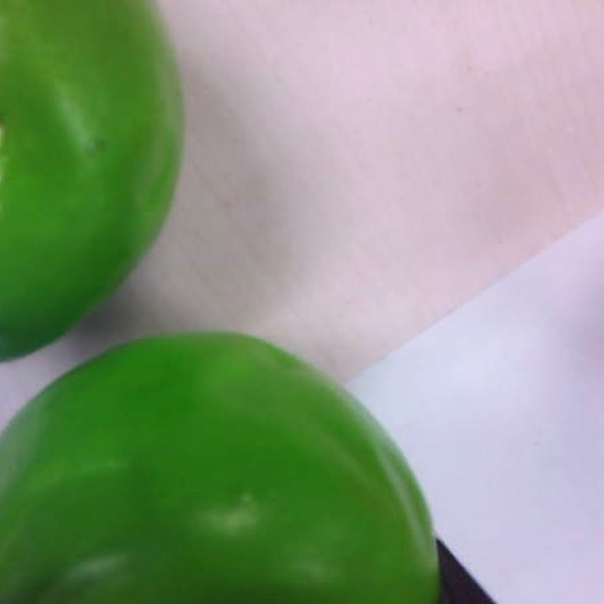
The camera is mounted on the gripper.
Q1. Looking down the gripper's axis, how far ahead of the tips is the white paper sheet at [526, 407]? Roughly is fine.
A1. 61 mm

Q2. Does the direction the gripper faces take it within 41 mm of the white paper sheet at [526, 407]? Reply YES or NO.
A2. NO

